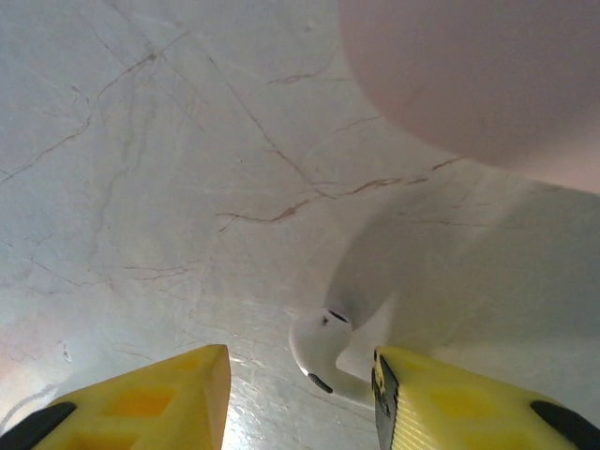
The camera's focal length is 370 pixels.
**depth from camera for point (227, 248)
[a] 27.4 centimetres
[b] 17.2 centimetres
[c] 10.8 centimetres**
[c] 10.8 centimetres

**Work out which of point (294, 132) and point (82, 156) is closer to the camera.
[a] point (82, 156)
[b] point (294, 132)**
[b] point (294, 132)

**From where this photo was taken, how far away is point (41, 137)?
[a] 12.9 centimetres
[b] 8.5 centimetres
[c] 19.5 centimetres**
[a] 12.9 centimetres

